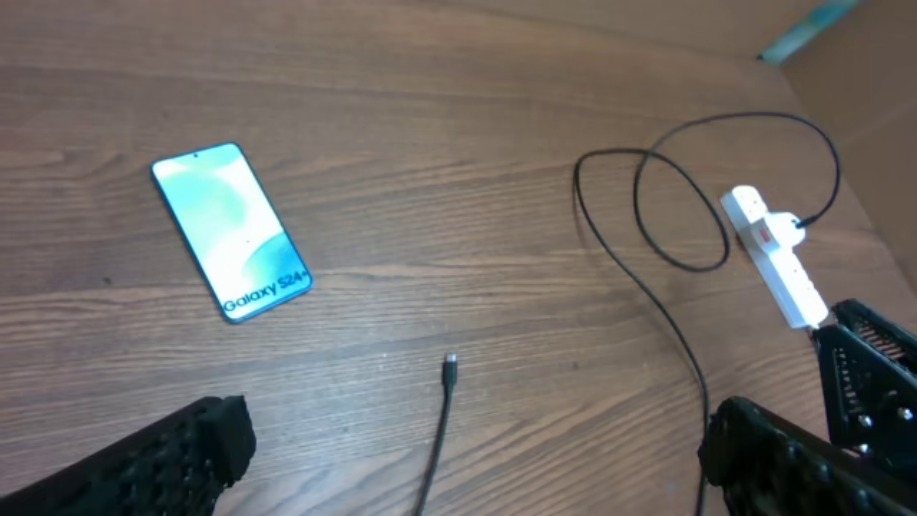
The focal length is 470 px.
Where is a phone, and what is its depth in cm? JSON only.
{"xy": [237, 237], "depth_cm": 38.9}
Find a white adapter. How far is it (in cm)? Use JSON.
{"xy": [768, 231], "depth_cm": 61.5}
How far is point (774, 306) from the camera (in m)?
0.628
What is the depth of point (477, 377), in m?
0.427
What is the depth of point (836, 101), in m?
0.864
